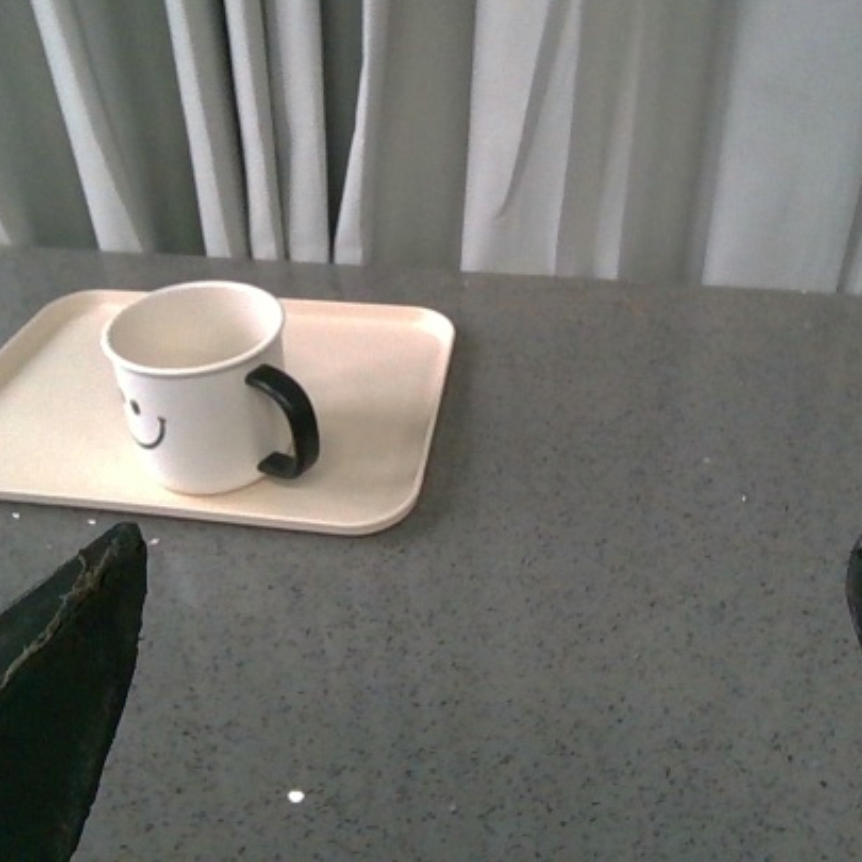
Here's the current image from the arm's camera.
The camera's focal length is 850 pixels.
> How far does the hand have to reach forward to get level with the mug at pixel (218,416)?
About 27.4 cm
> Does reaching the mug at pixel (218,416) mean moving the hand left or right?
Left
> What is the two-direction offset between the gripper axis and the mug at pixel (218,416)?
Left 11.3 cm and down 16.4 cm
